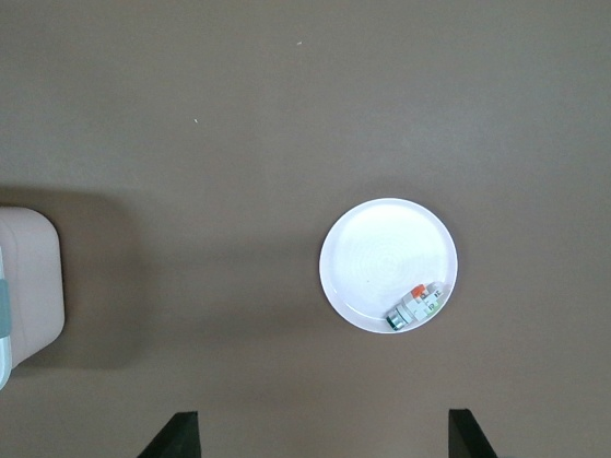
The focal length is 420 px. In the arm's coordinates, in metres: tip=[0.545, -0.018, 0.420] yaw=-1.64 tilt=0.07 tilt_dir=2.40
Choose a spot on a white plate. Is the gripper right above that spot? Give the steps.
White plate: at (387, 246)
Spot straight below the gripper: (354, 255)
Error right in the image ~ 0.045 m
Error up in the image ~ 0.012 m
Image right, in the arm's axes = (cos(yaw), sin(yaw)) = (cos(-1.64), sin(-1.64)) = (-0.069, -0.998)
Image up, in the arm's axes = (-sin(yaw), cos(yaw)) = (0.998, -0.069)
Move = error right * image right + error up * image up = 0.045 * (-0.069, -0.998) + 0.012 * (0.998, -0.069) = (0.009, -0.046) m
Goal = tip + move = (0.545, -0.018) + (0.009, -0.046) = (0.554, -0.064) m
Length of the move = sqrt(0.009**2 + (-0.046)**2) = 0.047 m
Lined up (within 0.02 m)? 0.047 >= 0.02, so no
